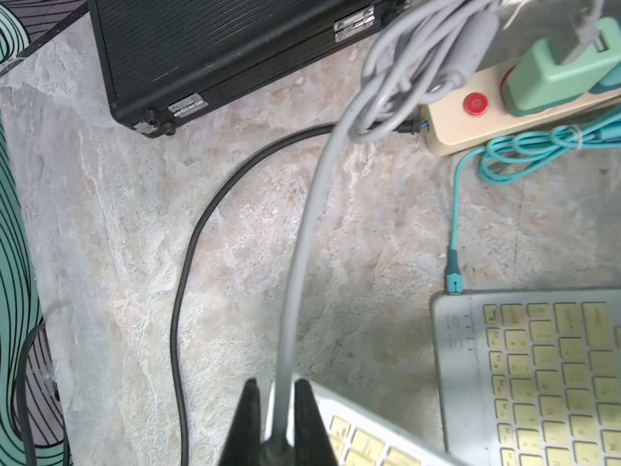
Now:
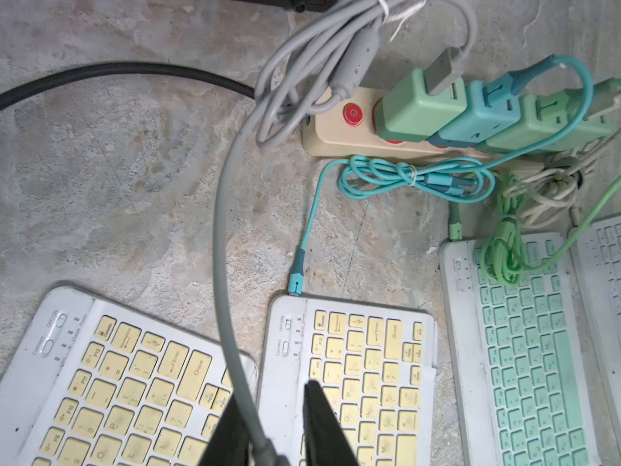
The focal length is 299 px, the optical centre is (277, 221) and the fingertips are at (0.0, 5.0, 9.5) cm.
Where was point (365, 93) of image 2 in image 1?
[486, 76]
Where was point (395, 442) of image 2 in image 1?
out of view
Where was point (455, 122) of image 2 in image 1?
[619, 68]
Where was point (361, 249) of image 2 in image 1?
[527, 232]
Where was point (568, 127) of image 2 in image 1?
out of view
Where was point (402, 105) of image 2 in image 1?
[530, 84]
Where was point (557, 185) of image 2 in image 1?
out of view
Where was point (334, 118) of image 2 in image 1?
[454, 117]
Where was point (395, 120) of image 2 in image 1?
[526, 98]
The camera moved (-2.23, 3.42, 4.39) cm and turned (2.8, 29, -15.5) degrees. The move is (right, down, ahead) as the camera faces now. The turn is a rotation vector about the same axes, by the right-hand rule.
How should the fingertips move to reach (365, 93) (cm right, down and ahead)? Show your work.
In image 1: (486, 76)
Lens distortion: small
With the camera's turn undone = (486, 76) rotated by (-2.8, -29, 15.5) degrees = (329, 150)
Disparity in y = 150 - 93 = 57 px
Pixels from centre = 150 - 221 = -71 px
Depth = (focal length × move down - pixels from centre × move ahead) / disparity = (299 × 3.42 - (-71) × 4.39) / 57 = (1022.58 - (-311.69)) / 57 = 1334.27 / 57 = 23.4 cm
Right of the camera ≈ 6.9 cm
Down from the camera ≈ -9.3 cm
From the fingertips = (right, down, depth) - fingertips = (6.9, -9.3, 23.4) - (0.0, 5.0, 9.5) = (6.9, -14.3, 13.9) cm
If I closed now, would that point be between the fingertips? no
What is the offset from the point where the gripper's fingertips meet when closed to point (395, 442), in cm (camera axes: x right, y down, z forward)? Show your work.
In image 1: out of view, so can't triangulate
Estimated depth ≈ 24.0 cm
Right of the camera ≈ 9.5 cm
Down from the camera ≈ 16.6 cm
From the fingertips = (right, down, depth) - fingertips = (9.5, 16.6, 24.0) - (0.0, 5.0, 9.5) = (9.5, 11.6, 14.5) cm
If I closed now, would that point be between the fingertips? no
